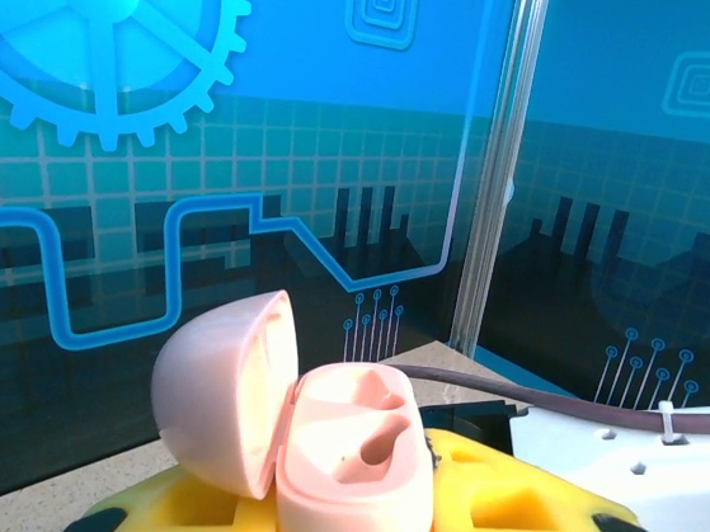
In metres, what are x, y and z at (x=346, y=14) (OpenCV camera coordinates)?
(-0.011, -0.298, 0.590)

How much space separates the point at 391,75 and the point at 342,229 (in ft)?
0.70

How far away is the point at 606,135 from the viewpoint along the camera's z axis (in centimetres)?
71.8

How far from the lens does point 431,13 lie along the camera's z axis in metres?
0.67

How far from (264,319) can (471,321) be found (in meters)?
0.88

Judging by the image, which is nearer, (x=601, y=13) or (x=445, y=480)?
(x=445, y=480)

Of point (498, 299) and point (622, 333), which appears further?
point (498, 299)

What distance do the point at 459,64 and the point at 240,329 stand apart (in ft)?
2.47

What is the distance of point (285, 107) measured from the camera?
1.891 ft

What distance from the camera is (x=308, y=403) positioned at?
3.01 inches

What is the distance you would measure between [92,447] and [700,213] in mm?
797

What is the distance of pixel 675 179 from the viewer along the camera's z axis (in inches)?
25.90

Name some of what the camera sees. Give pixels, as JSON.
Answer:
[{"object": "pink case", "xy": [353, 480]}]

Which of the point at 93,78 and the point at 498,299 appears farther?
the point at 498,299

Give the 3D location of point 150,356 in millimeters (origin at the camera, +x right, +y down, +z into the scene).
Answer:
(-233, 103, 557)

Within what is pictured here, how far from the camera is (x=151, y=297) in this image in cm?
54.0

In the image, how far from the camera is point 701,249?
64.4cm

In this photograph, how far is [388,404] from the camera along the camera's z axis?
0.08m
